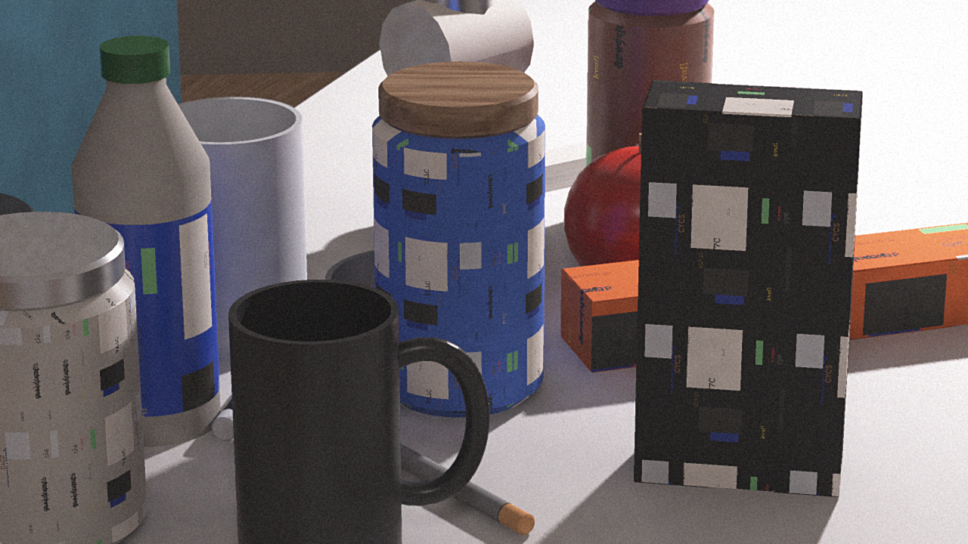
the depth at the mug at (333, 415)? Use centimeters. Format: JSON
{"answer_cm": 98.3}
Could you tell me how far apart the mug at (333, 415) and the jar at (463, 225) really are? Use centimeters. Format: JSON
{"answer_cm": 16.9}
Roughly how far is the surface at (142, 234) from the bottle at (161, 231) in the actual scene? Use centimeters. Format: JSON
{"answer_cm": 0.8}
Say whether the surface at (48, 440) is located less than 60 cm from the camera that shot this. Format: JSON
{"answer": false}
Give the depth of the jar at (463, 225) relative to the camera. Use centimeters. Format: JSON
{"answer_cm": 112.5}
Find the distance between the surface at (409, 154) and the camera. Use centimeters. Format: JSON
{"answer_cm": 111.9}
please estimate depth for the surface at (944, 258)
Use centimeters. Format: JSON
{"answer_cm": 125.1}
